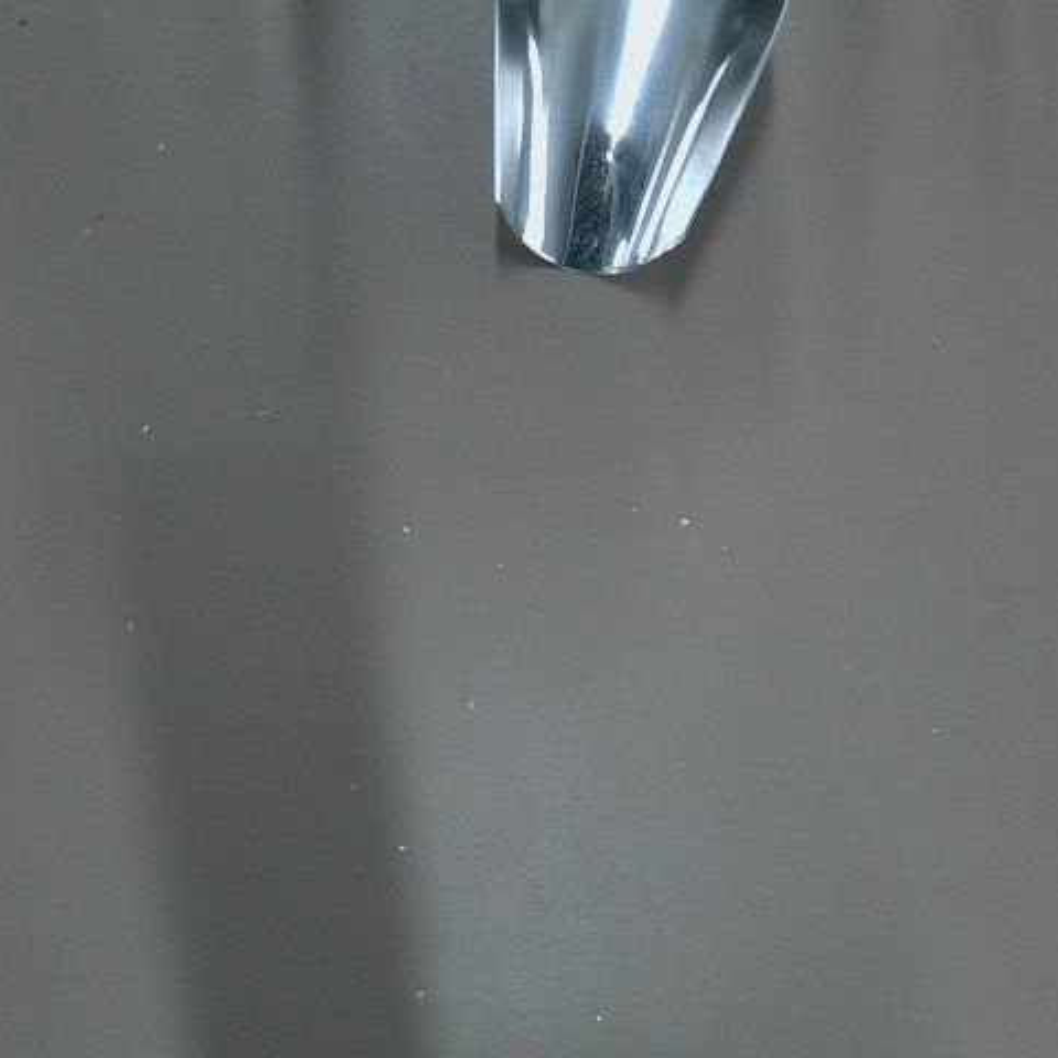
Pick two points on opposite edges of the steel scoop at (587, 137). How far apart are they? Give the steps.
Actual span: about 8.0 cm
Edge pixels: (497, 137), (730, 137)
Span in the image = 730 - 497 = 233 px
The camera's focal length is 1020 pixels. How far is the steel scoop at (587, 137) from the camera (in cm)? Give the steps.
Distance = focal length * actual span / span in the image = 1020 * 8.0 / 233 = 35.0 cm
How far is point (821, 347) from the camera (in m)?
0.374
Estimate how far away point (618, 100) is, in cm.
34.7
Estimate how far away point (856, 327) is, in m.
0.374
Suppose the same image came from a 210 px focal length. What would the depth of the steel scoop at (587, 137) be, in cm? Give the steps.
Distance = focal length * actual span / span in the image = 210 * 8.0 / 233 = 7.2 cm
